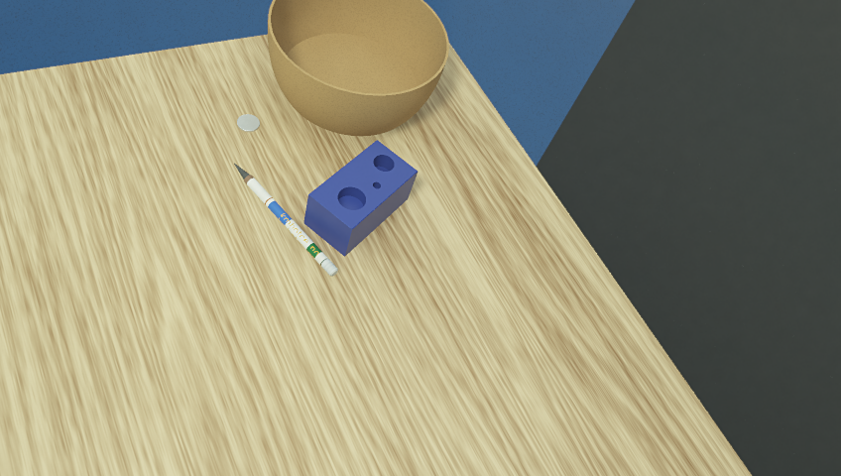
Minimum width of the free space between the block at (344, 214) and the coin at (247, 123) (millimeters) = 88
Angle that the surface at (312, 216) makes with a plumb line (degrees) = 0
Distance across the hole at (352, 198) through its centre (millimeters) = 21
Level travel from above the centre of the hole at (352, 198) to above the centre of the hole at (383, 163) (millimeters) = 43
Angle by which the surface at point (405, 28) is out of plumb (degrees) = 12
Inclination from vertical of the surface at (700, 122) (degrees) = 0
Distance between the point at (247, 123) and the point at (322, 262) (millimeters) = 143
